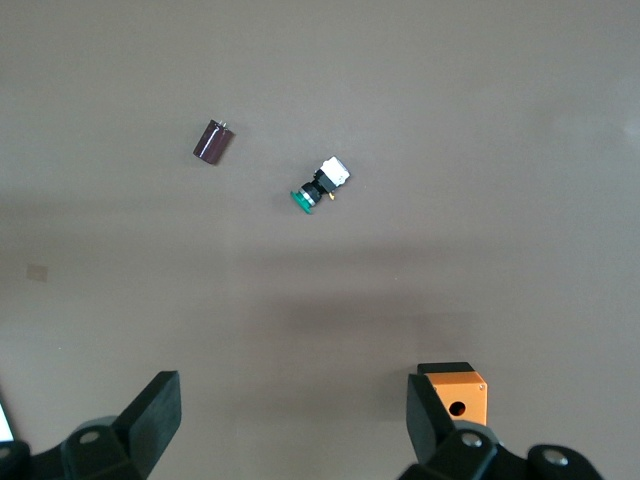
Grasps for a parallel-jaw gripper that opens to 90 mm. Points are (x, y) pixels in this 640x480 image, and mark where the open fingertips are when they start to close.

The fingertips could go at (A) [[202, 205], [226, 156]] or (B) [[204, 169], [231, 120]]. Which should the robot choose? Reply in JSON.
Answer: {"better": "B", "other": "slips"}

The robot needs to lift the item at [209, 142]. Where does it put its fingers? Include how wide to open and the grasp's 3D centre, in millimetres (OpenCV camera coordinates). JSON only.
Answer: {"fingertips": [[198, 133], [231, 153]], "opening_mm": 51, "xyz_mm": [-143, -130, 513]}

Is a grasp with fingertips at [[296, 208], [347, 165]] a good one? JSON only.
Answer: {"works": true}

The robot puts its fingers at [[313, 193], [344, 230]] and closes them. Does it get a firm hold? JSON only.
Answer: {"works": false, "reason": "finger_hits_object"}

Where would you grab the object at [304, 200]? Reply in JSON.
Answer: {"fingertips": [[307, 169], [337, 204]]}

